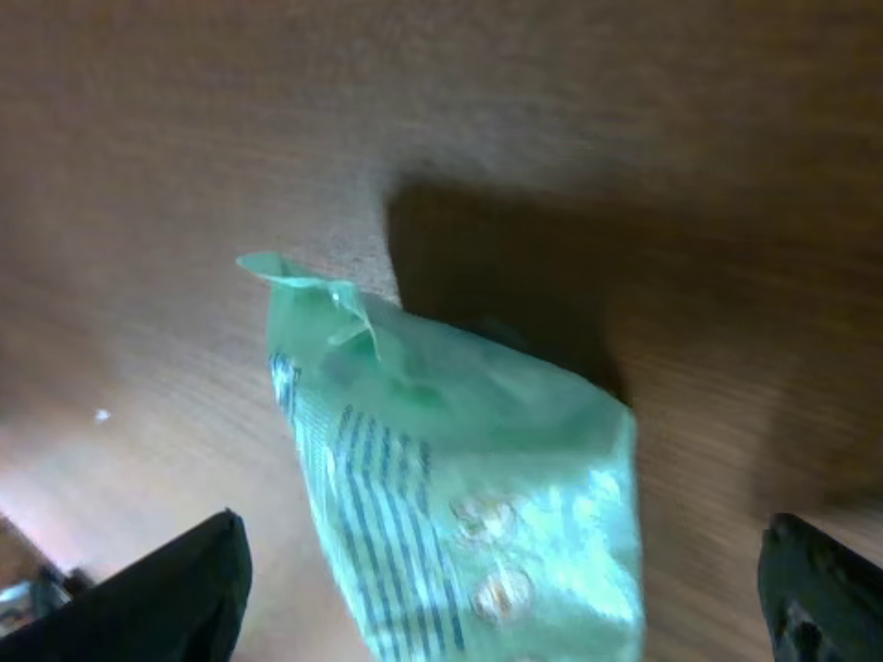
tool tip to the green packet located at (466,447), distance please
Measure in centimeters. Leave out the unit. 1.6
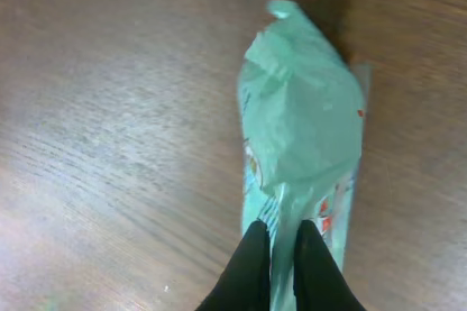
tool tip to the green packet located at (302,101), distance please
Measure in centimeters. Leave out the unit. 4.0
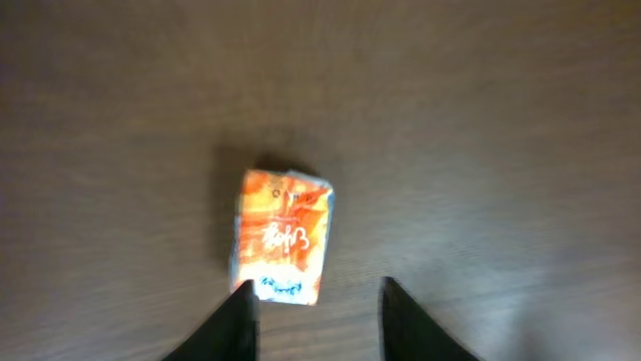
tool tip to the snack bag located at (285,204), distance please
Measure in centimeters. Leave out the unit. 9.5
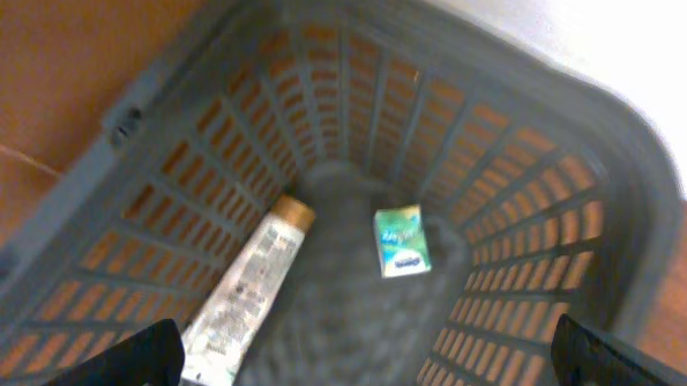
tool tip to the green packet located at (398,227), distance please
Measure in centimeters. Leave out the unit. 33.0
